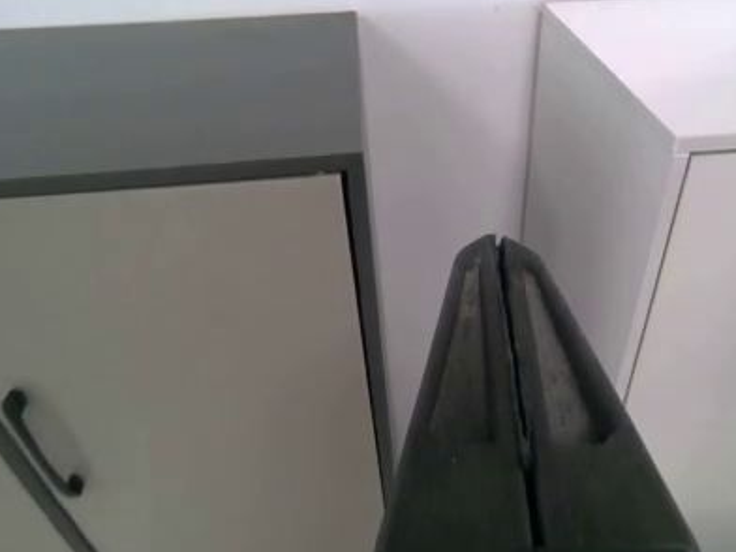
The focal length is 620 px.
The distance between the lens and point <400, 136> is 0.599 meters.
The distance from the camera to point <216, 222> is 0.321 meters.
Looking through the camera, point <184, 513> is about 0.491 meters away.
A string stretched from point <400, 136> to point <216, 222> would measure 0.316 meters.
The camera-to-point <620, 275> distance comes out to 0.391 meters.
